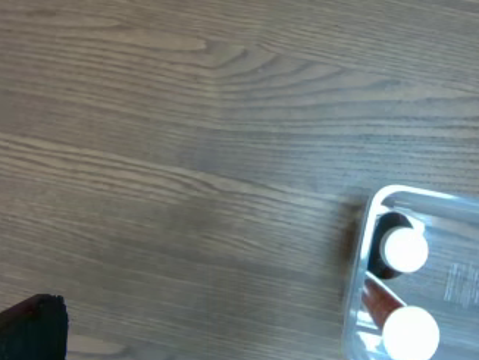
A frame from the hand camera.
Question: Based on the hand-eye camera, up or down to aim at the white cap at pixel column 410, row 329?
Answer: Head down to aim at the white cap at pixel column 410, row 329.

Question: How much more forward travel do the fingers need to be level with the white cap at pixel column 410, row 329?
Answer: About 0.141 m, forward only.

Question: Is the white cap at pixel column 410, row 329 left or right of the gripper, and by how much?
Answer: 0.071 m right, roughly.

